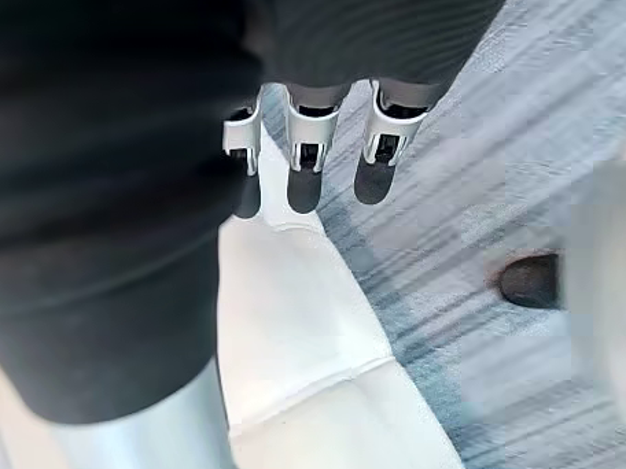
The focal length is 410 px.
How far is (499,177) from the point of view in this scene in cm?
58.6

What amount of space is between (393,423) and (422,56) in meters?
0.414

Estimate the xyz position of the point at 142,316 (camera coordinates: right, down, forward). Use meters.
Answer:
(-0.025, 0.012, 0.059)

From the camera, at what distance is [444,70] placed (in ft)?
0.298

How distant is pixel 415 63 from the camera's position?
8.7cm

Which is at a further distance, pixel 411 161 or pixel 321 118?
pixel 411 161

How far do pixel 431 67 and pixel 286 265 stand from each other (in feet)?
1.226

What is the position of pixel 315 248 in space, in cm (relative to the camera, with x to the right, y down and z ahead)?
(0.2, 2.1, 57.4)

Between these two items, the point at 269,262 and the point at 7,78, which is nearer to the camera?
the point at 7,78

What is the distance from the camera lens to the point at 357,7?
0.069m

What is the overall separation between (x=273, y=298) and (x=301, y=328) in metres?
0.041

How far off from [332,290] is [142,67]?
1.616 feet

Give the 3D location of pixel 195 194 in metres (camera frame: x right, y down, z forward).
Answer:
(-0.018, -0.006, 0.061)

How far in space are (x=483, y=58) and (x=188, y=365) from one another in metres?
0.643

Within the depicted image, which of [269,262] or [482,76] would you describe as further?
[482,76]

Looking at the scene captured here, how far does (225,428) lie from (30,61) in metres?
0.069

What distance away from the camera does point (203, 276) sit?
67 mm

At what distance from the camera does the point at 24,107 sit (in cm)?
4.3

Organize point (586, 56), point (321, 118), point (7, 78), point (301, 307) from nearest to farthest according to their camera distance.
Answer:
point (7, 78) < point (321, 118) < point (301, 307) < point (586, 56)

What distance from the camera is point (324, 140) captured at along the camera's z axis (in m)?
0.156

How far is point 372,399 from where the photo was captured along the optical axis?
42.1cm

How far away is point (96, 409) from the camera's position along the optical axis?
6.0cm

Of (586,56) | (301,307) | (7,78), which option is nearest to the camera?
(7,78)
